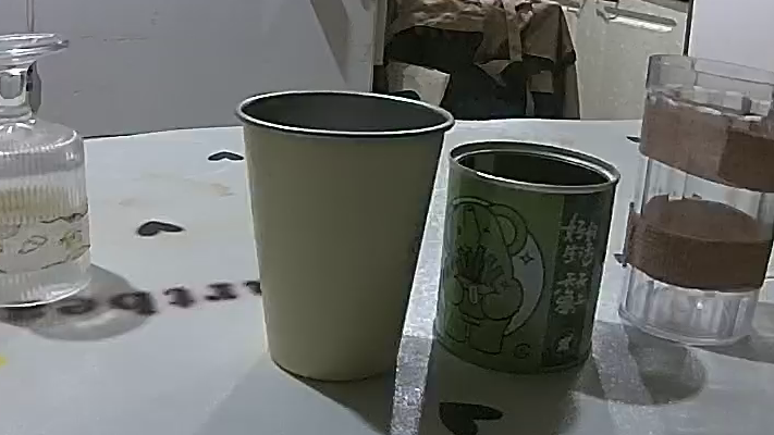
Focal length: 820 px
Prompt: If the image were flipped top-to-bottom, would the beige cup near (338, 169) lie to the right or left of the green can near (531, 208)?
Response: left

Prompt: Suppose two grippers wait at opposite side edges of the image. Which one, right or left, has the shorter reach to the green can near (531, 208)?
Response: right

